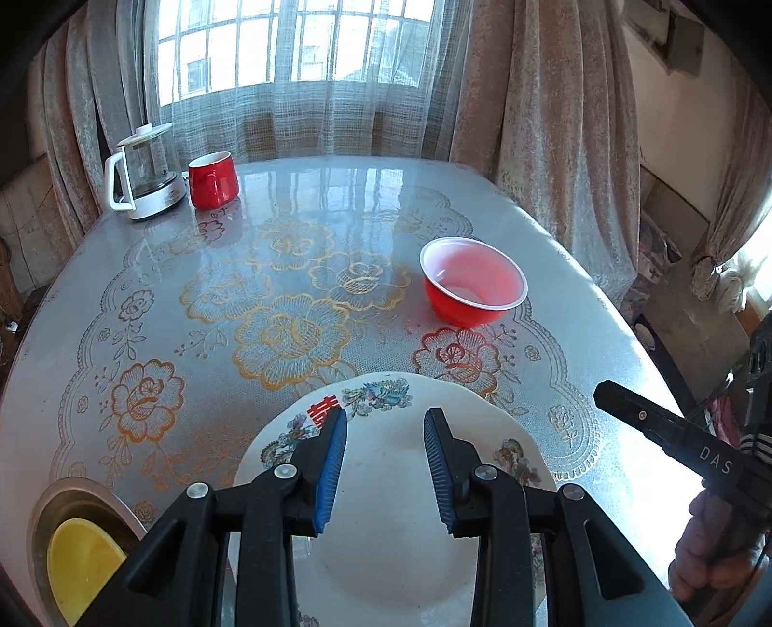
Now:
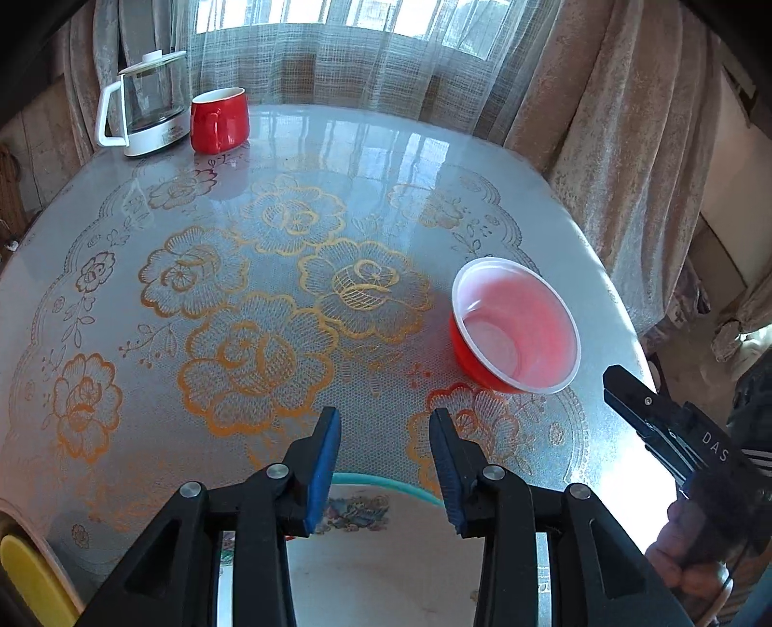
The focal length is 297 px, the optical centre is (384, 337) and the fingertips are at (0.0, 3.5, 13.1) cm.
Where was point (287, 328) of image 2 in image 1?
[311, 313]
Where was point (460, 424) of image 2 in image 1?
[451, 354]
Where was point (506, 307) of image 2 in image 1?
[465, 269]
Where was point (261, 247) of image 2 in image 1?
[276, 267]
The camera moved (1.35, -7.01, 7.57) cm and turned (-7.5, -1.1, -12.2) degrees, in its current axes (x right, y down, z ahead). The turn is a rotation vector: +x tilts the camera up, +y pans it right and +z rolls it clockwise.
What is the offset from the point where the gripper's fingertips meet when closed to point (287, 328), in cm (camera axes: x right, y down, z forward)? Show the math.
Match in image 1: (311, 313)
Lens distortion: small
With the camera's turn undone = (311, 313) rotated by (7.5, 1.1, 12.2) degrees = (326, 259)
Shift in y = 259 - 328 = -69 px
Pixels from centre = 259 - 337 = -78 px
Depth = (focal length * move down - pixels from centre * move ahead) / shift = (297 * (-7.01) - (-78) * 7.57) / (-69) = (-2081.97 - (-590.46)) / (-69) = -1491.51 / (-69) = 21.6 cm
Right of the camera: about -7.3 cm
Down from the camera: about -0.6 cm
Offset = (right, down, depth) - fingertips = (-7.3, -0.6, 21.6) - (0.0, 3.5, 13.1) = (-7.3, -4.1, 8.5) cm
Between the fingers? no
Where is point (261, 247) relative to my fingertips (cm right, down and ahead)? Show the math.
Match in image 1: (276, 267)
Lens distortion: small
With the camera's turn undone = (276, 267) rotated by (7.5, 1.1, 12.2) degrees = (300, 203)
Shift in y = 203 - 247 = -44 px
Pixels from centre = 203 - 337 = -134 px
Depth = (focal length * move down - pixels from centre * move ahead) / shift = (297 * (-7.01) - (-134) * 7.57) / (-44) = (-2081.97 - (-1014.38)) / (-44) = -1067.59 / (-44) = 24.3 cm
Right of the camera: about -11.1 cm
Down from the camera: about -8.1 cm
Offset = (right, down, depth) - fingertips = (-11.1, -8.1, 24.3) - (0.0, 3.5, 13.1) = (-11.1, -11.6, 11.2) cm
Between the fingers? no
